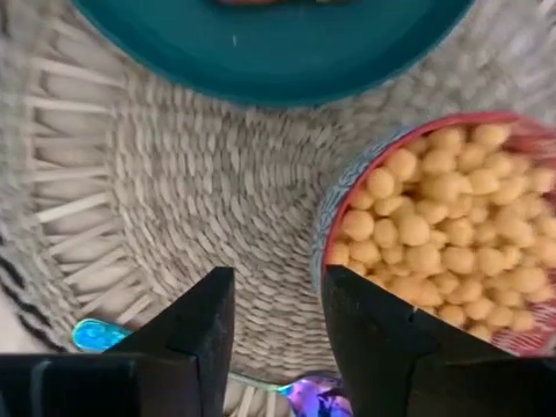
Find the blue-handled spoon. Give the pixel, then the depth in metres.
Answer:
(101, 336), 0.182 metres

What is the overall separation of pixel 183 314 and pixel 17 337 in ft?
0.522

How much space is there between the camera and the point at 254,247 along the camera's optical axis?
193 millimetres

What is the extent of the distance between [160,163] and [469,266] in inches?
5.65

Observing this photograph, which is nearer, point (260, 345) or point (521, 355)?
point (521, 355)

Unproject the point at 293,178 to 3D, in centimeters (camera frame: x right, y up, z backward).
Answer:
(0.7, 1.5, -19.1)

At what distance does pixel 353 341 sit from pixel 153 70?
118 millimetres

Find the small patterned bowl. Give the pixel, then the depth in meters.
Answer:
[461,232], 0.158 meters

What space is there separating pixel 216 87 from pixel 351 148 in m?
0.079

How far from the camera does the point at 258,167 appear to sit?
0.187 meters

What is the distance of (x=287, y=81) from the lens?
167 mm

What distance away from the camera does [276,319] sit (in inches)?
8.04

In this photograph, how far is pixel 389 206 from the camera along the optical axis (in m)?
0.154

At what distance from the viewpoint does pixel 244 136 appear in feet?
0.598

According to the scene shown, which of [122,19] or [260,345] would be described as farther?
[260,345]

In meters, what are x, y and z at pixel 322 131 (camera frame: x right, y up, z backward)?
(0.022, 0.039, -0.191)

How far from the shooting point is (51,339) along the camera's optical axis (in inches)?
6.96

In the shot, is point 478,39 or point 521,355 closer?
point 521,355

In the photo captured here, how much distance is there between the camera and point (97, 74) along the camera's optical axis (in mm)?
162
